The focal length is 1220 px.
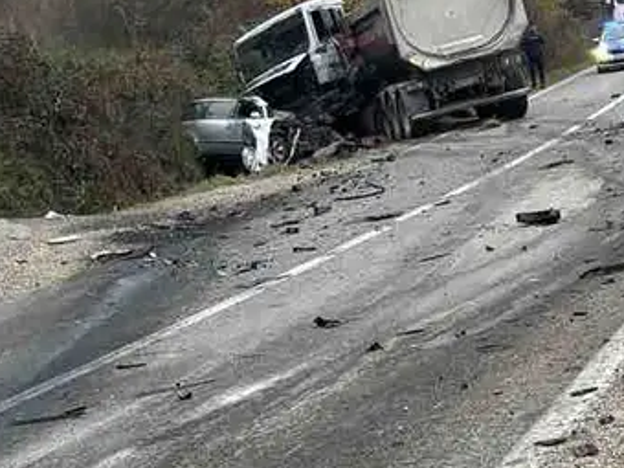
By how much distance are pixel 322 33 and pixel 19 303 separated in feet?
51.0

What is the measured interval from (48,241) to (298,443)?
8.72 metres

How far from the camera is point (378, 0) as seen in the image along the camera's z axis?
72.7 feet

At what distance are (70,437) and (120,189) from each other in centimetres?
1395

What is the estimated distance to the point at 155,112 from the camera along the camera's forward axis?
71.7 ft

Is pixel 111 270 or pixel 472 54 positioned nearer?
pixel 111 270

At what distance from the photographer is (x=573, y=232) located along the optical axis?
422 inches

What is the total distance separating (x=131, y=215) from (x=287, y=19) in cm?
1054

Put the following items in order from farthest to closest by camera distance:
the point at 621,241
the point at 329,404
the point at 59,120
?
the point at 59,120 → the point at 621,241 → the point at 329,404

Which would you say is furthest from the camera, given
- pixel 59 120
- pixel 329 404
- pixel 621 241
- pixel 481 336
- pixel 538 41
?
pixel 538 41

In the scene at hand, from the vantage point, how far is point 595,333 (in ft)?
23.5

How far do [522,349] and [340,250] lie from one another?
4.32 metres

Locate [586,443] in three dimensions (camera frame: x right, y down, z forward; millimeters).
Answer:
(1166, 887, 5262)

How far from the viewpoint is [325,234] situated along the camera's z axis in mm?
12321

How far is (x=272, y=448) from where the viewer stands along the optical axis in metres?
5.65

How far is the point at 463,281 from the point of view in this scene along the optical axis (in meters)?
9.17

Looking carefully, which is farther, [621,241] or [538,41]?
[538,41]

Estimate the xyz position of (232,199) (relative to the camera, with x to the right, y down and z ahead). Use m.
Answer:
(-1.10, -0.48, 16.66)

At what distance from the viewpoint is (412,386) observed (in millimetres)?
6475

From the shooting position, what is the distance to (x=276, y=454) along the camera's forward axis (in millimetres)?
5561

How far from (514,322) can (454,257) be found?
101 inches

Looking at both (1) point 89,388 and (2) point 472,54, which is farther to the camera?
(2) point 472,54

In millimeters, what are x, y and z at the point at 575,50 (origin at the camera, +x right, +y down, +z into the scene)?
(10096, -7054, 46676)
